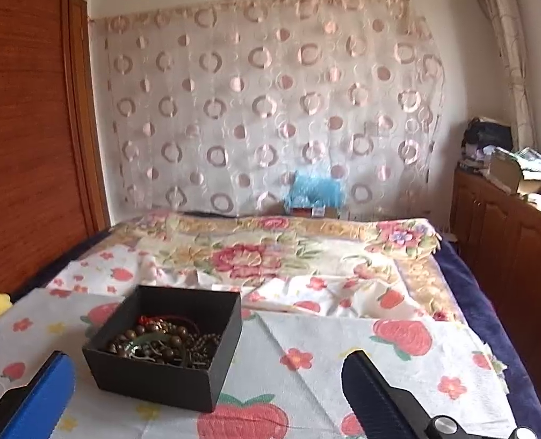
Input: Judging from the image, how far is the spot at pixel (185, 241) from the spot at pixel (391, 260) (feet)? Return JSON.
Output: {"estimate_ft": 2.8}
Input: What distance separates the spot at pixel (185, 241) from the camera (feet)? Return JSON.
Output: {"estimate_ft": 4.4}
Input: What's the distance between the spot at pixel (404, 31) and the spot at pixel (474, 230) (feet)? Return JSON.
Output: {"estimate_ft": 4.2}
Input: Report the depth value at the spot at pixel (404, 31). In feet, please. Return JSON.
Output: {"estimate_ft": 5.8}
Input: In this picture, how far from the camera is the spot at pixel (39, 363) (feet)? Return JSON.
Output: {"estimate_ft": 1.0}
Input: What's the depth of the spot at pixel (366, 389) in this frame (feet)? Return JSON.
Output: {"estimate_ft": 0.3}
